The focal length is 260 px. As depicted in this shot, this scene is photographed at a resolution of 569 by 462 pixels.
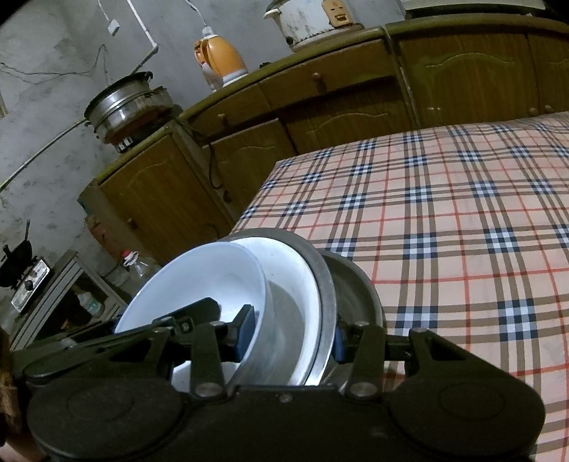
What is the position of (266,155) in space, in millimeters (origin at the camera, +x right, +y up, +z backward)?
(-65, 317, -852)

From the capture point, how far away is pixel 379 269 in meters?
0.281

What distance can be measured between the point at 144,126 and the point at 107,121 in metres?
0.170

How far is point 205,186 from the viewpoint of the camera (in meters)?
1.019

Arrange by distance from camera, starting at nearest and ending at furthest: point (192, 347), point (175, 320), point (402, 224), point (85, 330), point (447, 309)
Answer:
1. point (192, 347)
2. point (175, 320)
3. point (85, 330)
4. point (447, 309)
5. point (402, 224)

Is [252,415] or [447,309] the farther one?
[447,309]

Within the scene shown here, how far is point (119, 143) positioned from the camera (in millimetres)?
872

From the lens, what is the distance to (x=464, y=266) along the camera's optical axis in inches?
8.93

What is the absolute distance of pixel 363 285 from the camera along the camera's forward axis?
0.241 metres

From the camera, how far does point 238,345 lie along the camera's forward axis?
3.66 inches

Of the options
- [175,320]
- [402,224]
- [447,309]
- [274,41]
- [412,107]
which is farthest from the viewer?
[274,41]

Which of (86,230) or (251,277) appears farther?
(86,230)

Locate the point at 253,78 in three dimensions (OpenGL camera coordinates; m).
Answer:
(-0.094, 0.508, -0.663)

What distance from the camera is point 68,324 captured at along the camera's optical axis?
3.149 feet

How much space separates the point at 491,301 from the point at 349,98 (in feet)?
2.071

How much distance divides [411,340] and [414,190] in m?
0.326

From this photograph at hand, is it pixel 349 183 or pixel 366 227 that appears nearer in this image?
pixel 366 227

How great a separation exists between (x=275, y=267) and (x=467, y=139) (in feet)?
1.501

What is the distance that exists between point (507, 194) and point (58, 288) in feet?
4.999

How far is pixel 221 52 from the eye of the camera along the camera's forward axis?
74.0 centimetres

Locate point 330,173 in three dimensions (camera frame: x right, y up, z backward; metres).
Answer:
(0.086, 0.146, -0.487)

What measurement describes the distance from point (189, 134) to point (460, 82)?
0.937m

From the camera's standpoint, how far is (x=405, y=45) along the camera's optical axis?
44.7 centimetres
